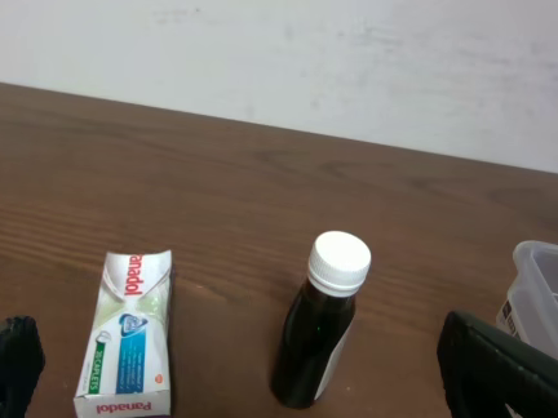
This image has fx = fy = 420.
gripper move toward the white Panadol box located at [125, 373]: 5.8 cm left / 12.3 cm down / 9.2 cm forward.
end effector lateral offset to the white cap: 5.6 cm right.
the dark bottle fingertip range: 13.9 cm.
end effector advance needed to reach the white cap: 10.6 cm.
